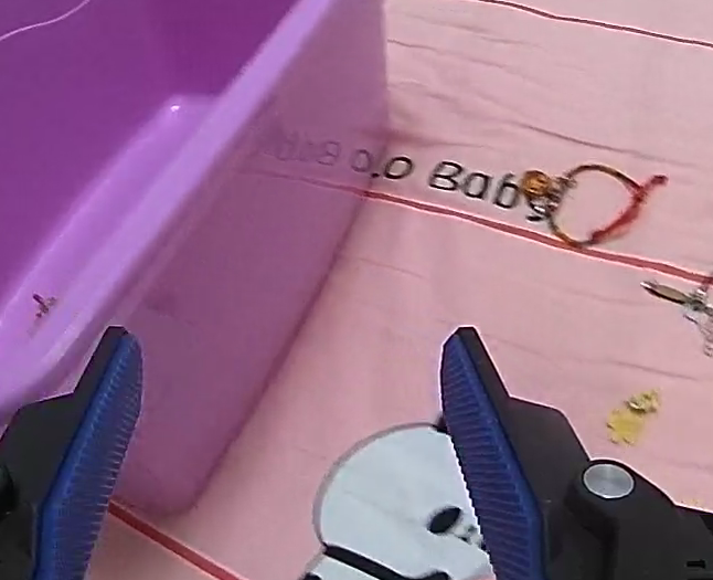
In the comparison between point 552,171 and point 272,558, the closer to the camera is point 272,558.
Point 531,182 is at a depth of 16.4 inches.
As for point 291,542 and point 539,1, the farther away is point 539,1.
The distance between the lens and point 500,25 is 20.6 inches.
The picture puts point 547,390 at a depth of 13.5 inches.
